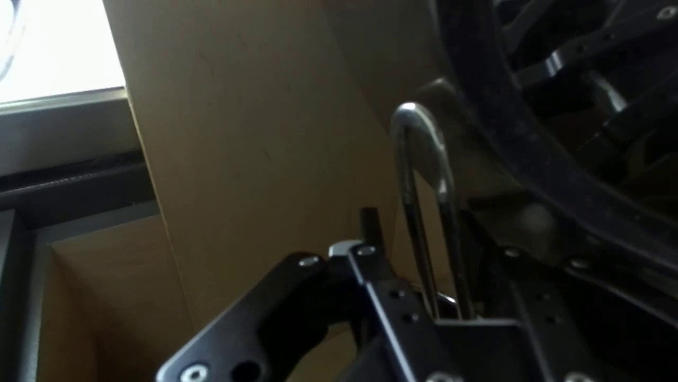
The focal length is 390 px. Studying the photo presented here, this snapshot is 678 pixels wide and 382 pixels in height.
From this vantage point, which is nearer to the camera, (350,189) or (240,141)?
(240,141)

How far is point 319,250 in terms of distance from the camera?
0.335 m

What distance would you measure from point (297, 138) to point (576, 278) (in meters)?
0.194

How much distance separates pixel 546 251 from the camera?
0.152 meters

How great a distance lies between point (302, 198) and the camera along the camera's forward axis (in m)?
0.297

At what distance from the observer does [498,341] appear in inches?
3.53

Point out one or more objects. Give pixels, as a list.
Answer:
- looped steel handle (444,186)

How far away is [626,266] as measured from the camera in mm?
121

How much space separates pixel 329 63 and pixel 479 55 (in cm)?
14.9

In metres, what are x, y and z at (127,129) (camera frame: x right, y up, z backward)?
(-0.139, 0.041, -0.252)

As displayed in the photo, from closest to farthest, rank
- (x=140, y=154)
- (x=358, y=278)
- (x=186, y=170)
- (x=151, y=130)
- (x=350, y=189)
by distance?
(x=358, y=278) → (x=151, y=130) → (x=186, y=170) → (x=140, y=154) → (x=350, y=189)

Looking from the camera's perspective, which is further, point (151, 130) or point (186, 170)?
point (186, 170)

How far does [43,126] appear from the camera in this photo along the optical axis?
0.228 meters

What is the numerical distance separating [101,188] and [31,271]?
2.45 inches

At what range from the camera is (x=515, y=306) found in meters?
0.093

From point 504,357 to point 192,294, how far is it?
0.260 meters

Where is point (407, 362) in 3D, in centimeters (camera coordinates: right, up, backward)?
(1.2, -3.2, -7.3)

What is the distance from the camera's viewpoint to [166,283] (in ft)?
0.968
